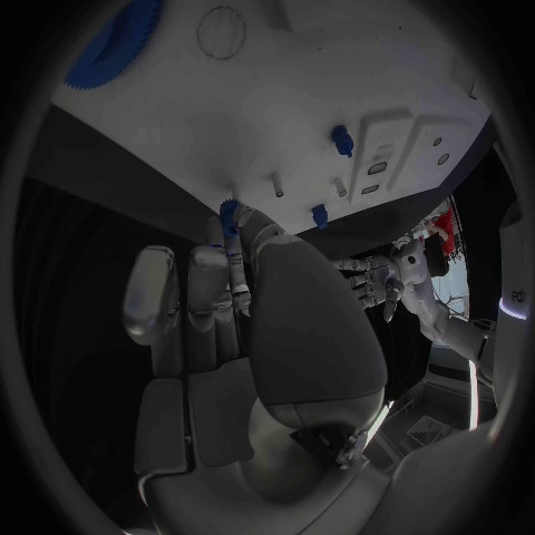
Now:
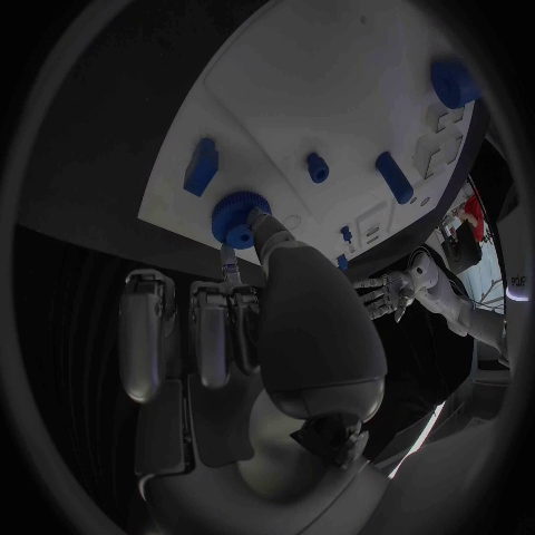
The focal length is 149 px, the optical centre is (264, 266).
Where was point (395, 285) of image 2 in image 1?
[380, 273]
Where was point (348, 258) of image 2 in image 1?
[326, 216]
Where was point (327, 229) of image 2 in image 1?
[307, 109]
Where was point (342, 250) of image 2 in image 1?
[323, 194]
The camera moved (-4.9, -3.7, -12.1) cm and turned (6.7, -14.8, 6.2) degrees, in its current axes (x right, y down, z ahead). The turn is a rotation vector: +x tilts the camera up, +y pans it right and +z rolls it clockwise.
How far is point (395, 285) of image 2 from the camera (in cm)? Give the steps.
Same point in image 1: (380, 273)
Lens distortion: too large to triangulate
Depth ≈ 30.8 cm
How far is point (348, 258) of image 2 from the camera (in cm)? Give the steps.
Same point in image 1: (326, 216)
Lens distortion: too large to triangulate
Depth ≈ 31.9 cm
